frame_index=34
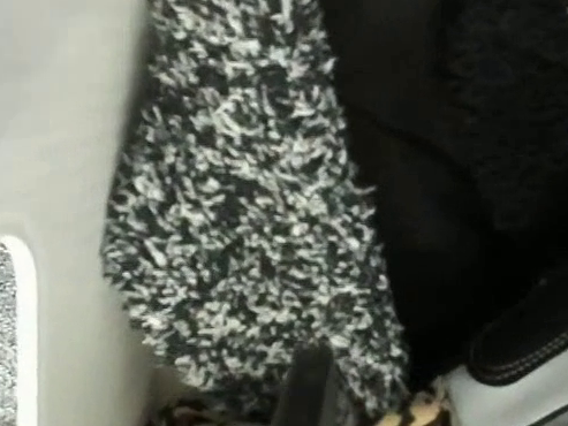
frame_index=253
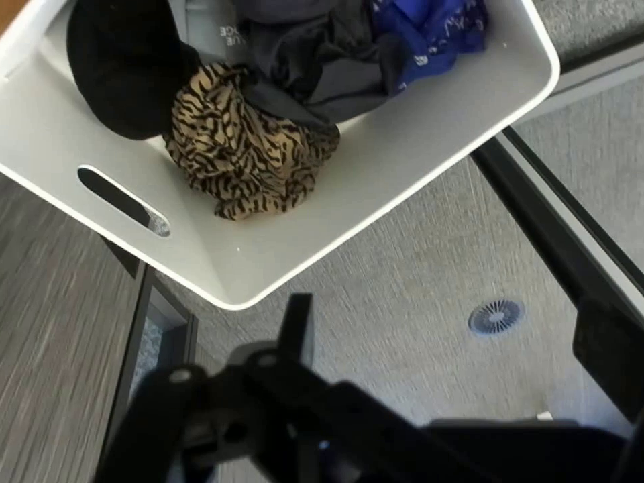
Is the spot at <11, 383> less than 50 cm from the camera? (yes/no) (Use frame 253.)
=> No.
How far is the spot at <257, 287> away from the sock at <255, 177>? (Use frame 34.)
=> 2.9 cm.
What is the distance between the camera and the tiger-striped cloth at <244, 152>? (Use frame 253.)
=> 48.2 cm.
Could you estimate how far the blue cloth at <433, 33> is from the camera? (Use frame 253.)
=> 44.7 cm.
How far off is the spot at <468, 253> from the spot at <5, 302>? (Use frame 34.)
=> 11.5 cm.
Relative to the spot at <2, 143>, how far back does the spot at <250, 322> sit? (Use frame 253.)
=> 136.9 cm.
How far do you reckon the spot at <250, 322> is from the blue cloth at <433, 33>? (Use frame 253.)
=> 144.2 cm.
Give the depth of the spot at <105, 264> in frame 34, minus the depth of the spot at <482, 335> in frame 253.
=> -173.5 cm.
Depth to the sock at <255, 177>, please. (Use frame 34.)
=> 20.9 cm.
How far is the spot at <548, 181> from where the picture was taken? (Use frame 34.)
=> 21.9 cm.
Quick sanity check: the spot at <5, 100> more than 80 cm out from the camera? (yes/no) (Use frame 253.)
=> No.
